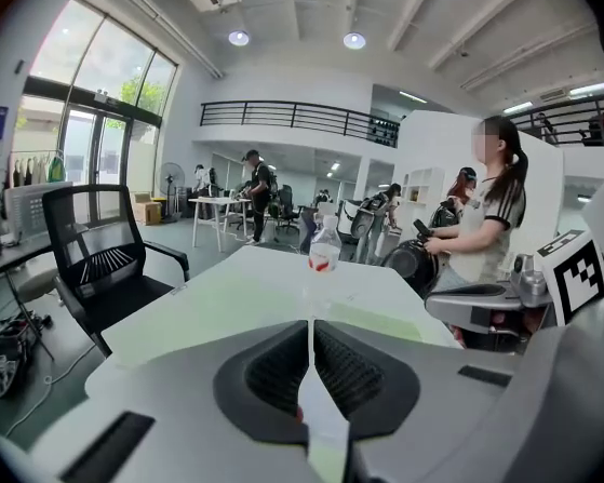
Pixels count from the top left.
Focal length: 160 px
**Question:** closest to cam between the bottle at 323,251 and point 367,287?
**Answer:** the bottle at 323,251

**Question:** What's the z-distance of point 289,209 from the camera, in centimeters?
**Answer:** about 414 centimeters

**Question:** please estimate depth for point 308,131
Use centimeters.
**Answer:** about 440 centimeters

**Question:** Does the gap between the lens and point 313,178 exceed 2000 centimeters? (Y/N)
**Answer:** N

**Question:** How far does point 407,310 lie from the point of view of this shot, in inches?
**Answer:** about 16 inches

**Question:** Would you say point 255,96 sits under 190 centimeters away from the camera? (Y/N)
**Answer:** N

